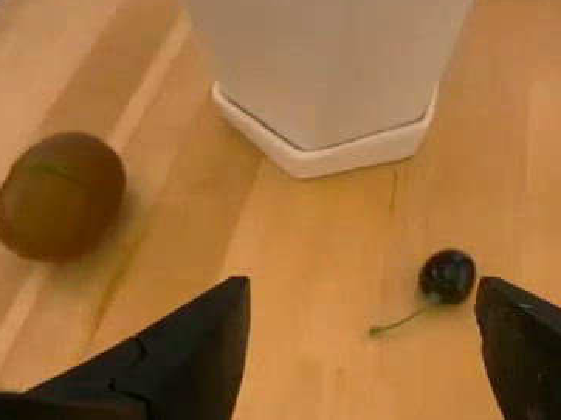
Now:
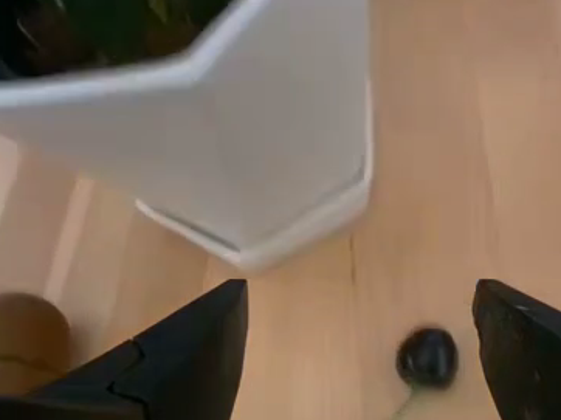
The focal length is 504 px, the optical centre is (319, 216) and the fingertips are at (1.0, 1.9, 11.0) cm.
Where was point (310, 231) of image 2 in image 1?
[365, 154]
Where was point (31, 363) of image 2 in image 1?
[91, 190]
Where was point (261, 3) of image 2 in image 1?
out of view
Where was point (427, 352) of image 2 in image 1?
[451, 268]
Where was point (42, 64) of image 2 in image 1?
out of view
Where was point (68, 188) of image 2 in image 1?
[153, 51]
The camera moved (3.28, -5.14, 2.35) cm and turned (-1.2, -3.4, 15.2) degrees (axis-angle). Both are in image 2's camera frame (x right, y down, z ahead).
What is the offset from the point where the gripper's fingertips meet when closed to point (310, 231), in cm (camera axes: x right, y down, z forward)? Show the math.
Match in image 1: (365, 154)
Lens distortion: small
Without the rotation = (365, 154) rotated by (1.2, 3.4, -15.2) degrees = (376, 129)
Disparity in y = 129 - 231 = -102 px
Pixels from centre = 129 - 216 = -87 px
Depth = (focal length × move down - pixels from centre × move ahead) / disparity = (504 × (-5.14) - (-87) × 2.35) / (-102) = (-2590.56 - (-204.45)) / (-102) = -2386.11 / (-102) = 23.4 cm
Right of the camera = (x - centre x) × depth / focal length = (310 - 319) × 23.4 / 504 = -0.4 cm
Down from the camera = (y - centre y) × depth / focal length = (231 - 216) × 23.4 / 504 = 0.7 cm
From the fingertips = (right, down, depth) - fingertips = (-0.4, 0.7, 23.4) - (1.0, 1.9, 11.0) = (-1.4, -1.2, 12.4) cm
Is that point where the fingertips would close? no
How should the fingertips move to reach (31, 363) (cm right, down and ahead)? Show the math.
Match in image 1: (91, 190)
Lens distortion: small
Without the rotation = (91, 190) rotated by (1.2, 3.4, -15.2) degrees = (126, 236)
Disparity in y = 236 - 363 = -127 px
Pixels from centre = 236 - 216 = 20 px
Depth = (focal length × move down - pixels from centre × move ahead) / disparity = (504 × (-5.14) - 20 × 2.35) / (-127) = (-2590.56 - 47) / (-127) = -2637.56 / (-127) = 20.8 cm
Right of the camera ≈ -12.0 cm
Down from the camera ≈ 6.2 cm
From the fingertips = (right, down, depth) - fingertips = (-12.0, 6.2, 20.8) - (1.0, 1.9, 11.0) = (-13.0, 4.3, 9.8) cm
Is that point where the fingertips would close? no
